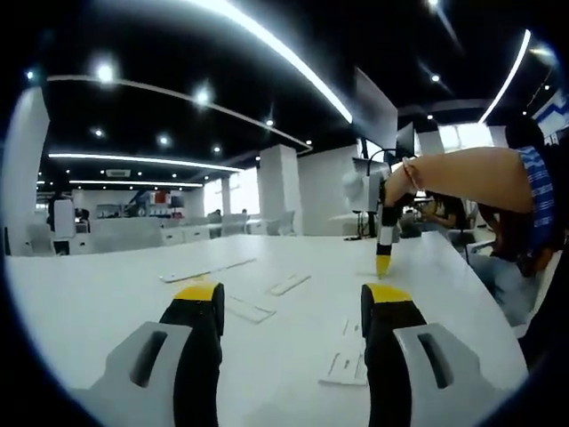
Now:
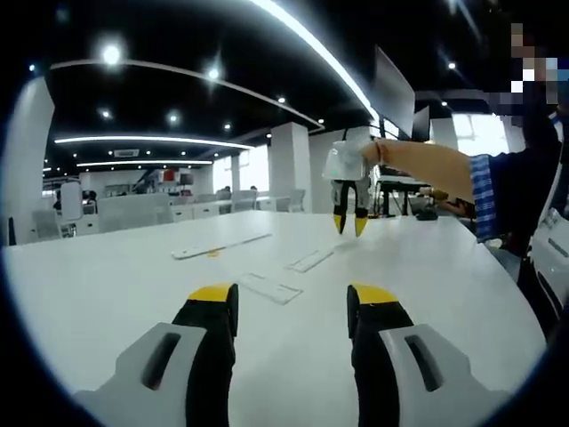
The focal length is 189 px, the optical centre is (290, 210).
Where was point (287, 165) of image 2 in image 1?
[276, 187]
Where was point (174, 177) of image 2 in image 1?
[165, 199]
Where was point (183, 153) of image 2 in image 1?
[174, 175]
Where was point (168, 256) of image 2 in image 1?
[157, 279]
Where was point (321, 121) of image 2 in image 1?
[309, 142]
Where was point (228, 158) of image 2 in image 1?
[219, 181]
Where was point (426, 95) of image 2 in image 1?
[412, 110]
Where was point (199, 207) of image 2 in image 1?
[190, 230]
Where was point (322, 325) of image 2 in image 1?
[289, 342]
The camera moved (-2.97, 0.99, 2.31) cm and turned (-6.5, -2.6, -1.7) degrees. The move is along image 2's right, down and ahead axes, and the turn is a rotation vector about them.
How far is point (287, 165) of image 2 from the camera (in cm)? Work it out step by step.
Same point in image 1: (276, 187)
Lens distortion: small
Without the rotation = (276, 187) rotated by (6.5, 2.6, 1.7) degrees = (285, 165)
Parallax in x = 285 - 287 = -2 px, too small to triangulate
Estimated depth ~ 434.3 cm
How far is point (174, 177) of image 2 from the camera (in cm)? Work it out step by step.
Same point in image 1: (165, 199)
Lens distortion: too large to triangulate
Estimated depth ~ 550.8 cm
